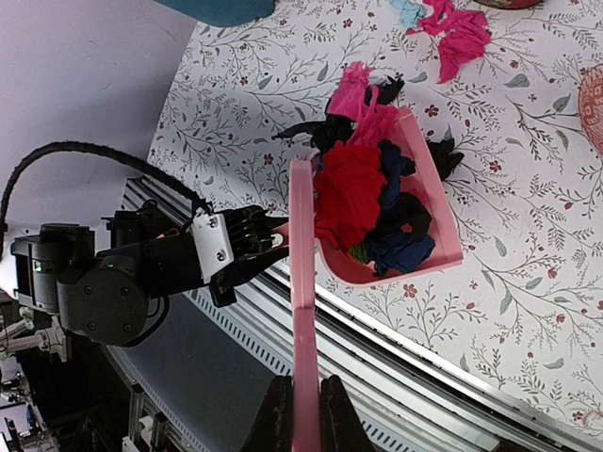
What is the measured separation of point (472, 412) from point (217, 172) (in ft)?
1.810

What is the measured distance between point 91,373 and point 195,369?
325.0cm

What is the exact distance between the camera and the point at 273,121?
0.492 m

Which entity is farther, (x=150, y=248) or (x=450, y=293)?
(x=450, y=293)

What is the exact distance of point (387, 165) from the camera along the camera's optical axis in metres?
0.245

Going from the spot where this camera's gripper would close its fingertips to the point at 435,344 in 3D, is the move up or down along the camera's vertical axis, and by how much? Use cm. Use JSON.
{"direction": "down", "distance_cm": 9.8}

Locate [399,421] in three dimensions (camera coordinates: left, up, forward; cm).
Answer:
(-13.4, -27.6, 37.9)

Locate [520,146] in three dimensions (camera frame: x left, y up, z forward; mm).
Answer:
(-254, 91, 309)

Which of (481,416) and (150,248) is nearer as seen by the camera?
(150,248)

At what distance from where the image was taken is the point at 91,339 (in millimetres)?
189

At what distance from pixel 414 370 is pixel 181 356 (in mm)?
477

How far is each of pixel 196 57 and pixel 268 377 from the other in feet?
2.113

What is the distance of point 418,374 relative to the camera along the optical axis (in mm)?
383

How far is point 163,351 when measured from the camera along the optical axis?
2.136ft

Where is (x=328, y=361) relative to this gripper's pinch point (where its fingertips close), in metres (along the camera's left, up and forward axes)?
(-0.036, -0.147, 0.348)

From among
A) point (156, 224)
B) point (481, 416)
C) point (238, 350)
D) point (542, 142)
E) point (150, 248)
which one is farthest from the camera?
point (156, 224)

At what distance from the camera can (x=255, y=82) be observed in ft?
1.680

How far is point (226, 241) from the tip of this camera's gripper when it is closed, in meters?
0.148

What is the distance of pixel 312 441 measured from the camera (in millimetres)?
69

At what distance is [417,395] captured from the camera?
373 millimetres

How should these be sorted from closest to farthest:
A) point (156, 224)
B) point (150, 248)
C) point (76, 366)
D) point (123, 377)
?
1. point (150, 248)
2. point (156, 224)
3. point (123, 377)
4. point (76, 366)

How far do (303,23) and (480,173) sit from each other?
367 millimetres

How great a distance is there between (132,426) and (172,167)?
0.781m

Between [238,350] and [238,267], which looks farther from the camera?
[238,350]

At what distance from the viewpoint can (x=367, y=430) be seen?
15.87 inches

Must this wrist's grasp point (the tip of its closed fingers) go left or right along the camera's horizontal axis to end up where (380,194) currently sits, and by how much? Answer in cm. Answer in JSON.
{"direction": "right", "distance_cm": 5.9}

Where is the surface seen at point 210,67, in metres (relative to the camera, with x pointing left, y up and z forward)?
(0.185, 0.315, 0.574)
